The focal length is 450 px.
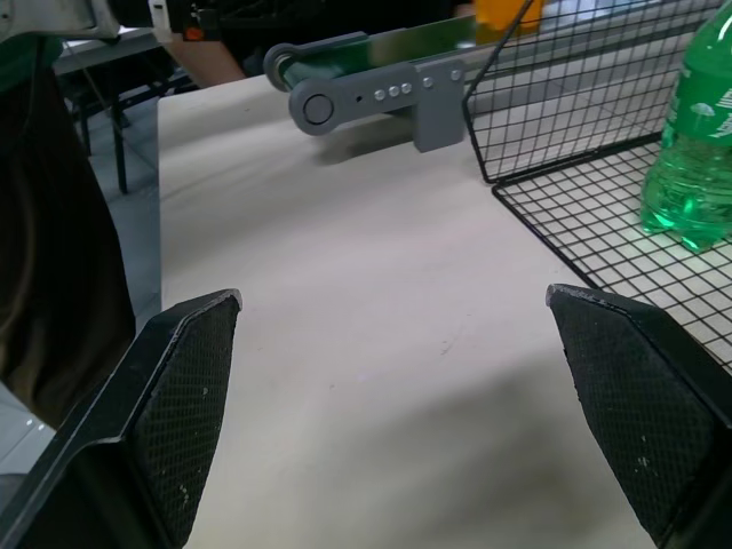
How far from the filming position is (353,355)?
0.740 feet

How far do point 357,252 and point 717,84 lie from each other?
0.201 meters

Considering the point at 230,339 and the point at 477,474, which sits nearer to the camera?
the point at 230,339

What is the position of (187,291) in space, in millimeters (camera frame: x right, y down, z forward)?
(-107, 10, 276)

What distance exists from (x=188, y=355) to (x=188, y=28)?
0.945ft

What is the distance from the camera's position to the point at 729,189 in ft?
0.766

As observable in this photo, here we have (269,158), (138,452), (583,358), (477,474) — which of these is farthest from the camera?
(269,158)

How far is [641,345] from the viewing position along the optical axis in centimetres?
7.0

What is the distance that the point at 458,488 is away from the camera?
0.168m

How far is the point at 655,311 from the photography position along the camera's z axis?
0.246 feet

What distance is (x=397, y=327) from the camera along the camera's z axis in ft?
0.773

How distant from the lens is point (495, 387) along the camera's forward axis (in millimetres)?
200

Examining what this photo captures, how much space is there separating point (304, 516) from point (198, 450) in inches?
4.48

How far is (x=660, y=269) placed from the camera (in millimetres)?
250

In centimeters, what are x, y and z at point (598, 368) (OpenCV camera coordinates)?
(4.4, 1.7, 8.2)

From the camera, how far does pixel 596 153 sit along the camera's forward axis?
1.114 feet

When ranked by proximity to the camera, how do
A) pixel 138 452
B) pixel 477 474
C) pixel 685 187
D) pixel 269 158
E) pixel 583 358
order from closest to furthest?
pixel 138 452, pixel 583 358, pixel 477 474, pixel 685 187, pixel 269 158

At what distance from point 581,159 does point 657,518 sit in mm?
318

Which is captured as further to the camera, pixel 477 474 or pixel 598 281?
pixel 598 281

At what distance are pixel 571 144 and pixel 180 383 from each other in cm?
36.4

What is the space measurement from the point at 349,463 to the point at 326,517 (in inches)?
0.87

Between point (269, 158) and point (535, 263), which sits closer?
point (535, 263)

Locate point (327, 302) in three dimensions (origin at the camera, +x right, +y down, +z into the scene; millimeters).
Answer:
(-18, 16, 255)
